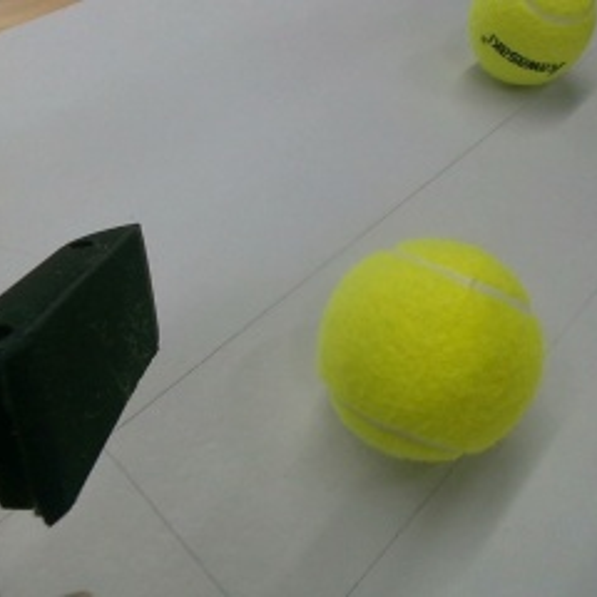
1. Jaw opening for the tennis ball seen at x=431, y=339?
(A) 0.126 metres (B) 0.059 metres
B
2. Need depth of the tennis ball seen at x=431, y=339 from the camera.
(A) 0.136 metres (B) 0.076 metres
A
